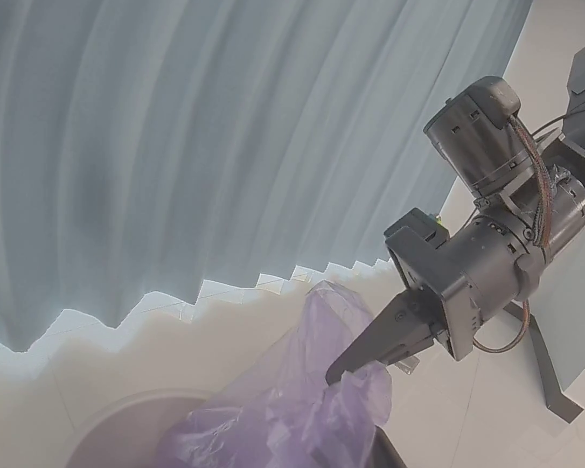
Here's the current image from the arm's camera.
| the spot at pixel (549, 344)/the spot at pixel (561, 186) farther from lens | The spot at pixel (549, 344) |
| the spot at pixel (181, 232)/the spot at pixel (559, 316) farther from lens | The spot at pixel (559, 316) |
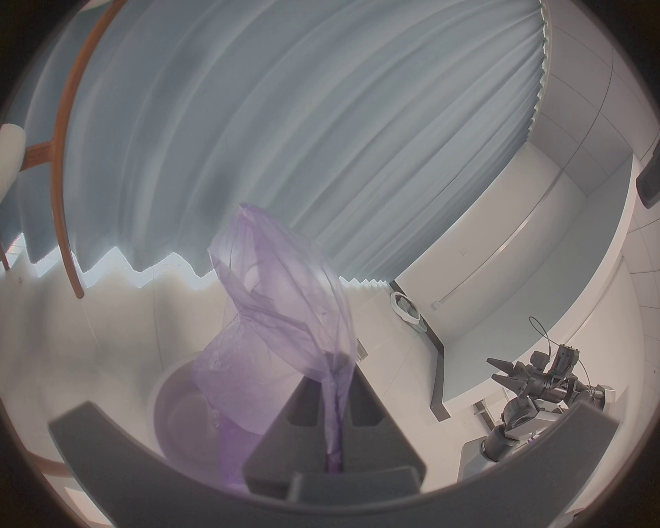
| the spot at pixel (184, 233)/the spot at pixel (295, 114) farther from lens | The spot at pixel (184, 233) |
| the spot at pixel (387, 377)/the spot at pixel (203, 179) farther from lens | The spot at pixel (387, 377) |
